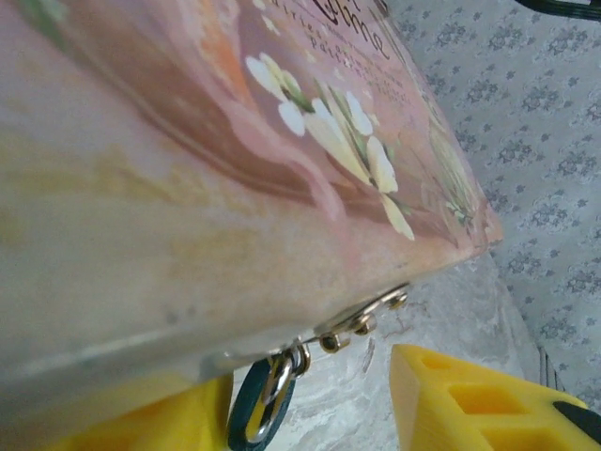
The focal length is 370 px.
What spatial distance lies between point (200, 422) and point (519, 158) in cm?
66.3

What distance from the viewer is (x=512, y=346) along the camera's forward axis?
442 millimetres

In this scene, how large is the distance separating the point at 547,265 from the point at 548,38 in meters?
0.356

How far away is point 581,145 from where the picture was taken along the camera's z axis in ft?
1.817

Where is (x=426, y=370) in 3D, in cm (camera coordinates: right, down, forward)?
(2.4, 2.9, 7.4)

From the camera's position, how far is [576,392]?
1.926ft

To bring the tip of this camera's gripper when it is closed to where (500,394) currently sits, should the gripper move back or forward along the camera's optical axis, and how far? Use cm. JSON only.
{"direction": "back", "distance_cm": 2.5}

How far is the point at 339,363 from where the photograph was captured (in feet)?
0.568

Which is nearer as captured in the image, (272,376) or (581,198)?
(272,376)

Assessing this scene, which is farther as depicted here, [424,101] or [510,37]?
[510,37]

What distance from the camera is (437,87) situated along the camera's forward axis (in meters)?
0.656

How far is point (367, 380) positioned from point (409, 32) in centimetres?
67.1

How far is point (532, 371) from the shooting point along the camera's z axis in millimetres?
476

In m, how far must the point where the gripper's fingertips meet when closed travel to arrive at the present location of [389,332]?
0.142

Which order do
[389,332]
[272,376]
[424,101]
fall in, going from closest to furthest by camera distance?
[272,376] → [424,101] → [389,332]

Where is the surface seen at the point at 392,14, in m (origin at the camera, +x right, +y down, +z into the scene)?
(0.164, -0.396, 0.684)

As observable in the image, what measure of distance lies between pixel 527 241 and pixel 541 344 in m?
0.172

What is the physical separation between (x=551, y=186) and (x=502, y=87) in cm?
17.9

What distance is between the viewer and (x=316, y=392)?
0.153 m

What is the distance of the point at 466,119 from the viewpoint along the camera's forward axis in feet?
2.084

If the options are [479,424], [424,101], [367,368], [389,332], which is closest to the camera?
[479,424]

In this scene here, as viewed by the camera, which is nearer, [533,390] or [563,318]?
[533,390]

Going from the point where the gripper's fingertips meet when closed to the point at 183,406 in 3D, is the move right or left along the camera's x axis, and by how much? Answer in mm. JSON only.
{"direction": "left", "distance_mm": 22}

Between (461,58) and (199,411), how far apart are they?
70.9cm

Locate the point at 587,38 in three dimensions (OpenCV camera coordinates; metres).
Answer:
(0.417, -0.278, 0.540)

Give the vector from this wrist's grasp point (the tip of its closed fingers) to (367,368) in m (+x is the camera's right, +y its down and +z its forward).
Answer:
(0.031, 0.038, 0.096)

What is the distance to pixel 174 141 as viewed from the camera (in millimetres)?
50
